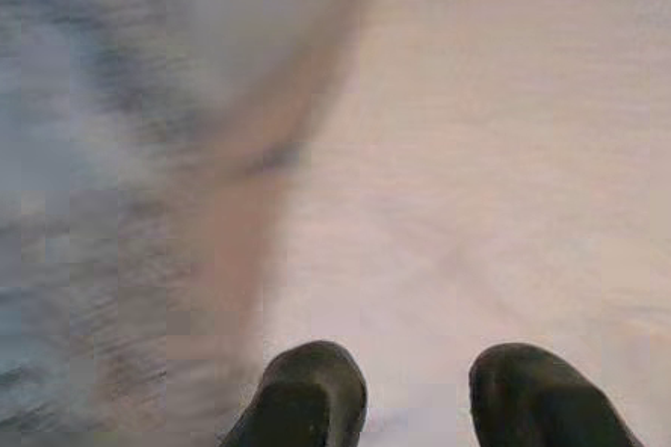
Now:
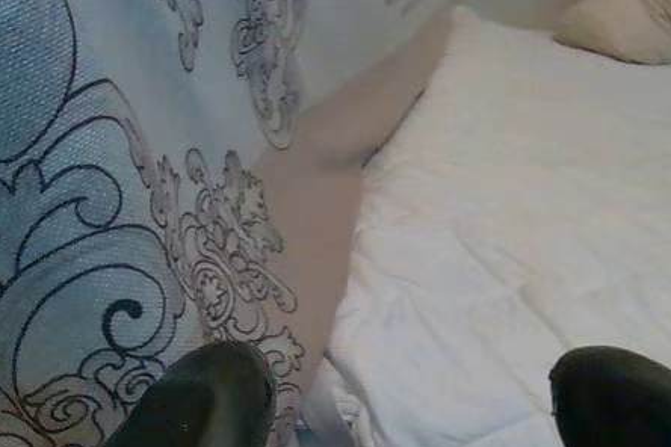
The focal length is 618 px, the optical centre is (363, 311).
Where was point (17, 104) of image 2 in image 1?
out of view
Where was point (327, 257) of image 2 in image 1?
[244, 268]
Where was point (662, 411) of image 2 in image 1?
on the gripper
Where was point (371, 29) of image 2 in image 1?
[261, 24]
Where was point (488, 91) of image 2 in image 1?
[404, 55]
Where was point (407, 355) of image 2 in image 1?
hidden
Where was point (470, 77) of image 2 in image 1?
[385, 45]
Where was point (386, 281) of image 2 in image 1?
[308, 279]
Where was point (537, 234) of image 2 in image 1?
[459, 196]
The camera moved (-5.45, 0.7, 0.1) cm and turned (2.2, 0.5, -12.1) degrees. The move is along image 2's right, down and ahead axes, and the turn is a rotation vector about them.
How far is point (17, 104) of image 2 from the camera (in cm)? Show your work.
Same point in image 1: out of view, so can't triangulate
Estimated depth ≈ 18.3 cm
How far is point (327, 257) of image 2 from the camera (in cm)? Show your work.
Same point in image 1: (244, 268)
Lens distortion: small
Without the rotation = (244, 268) rotated by (-2.2, -0.5, 12.1) degrees = (248, 267)
Parallax in x = 248 - 327 = -79 px
Pixels from centre = 248 - 363 = -115 px
Depth = (focal length · move right - pixels from centre · move ahead) / parallax = (618 · (-5.45) - (-115) · 0.1) / (-79) = (-3368.1 - (-11.5)) / (-79) = -3356.6 / (-79) = 42.5 cm
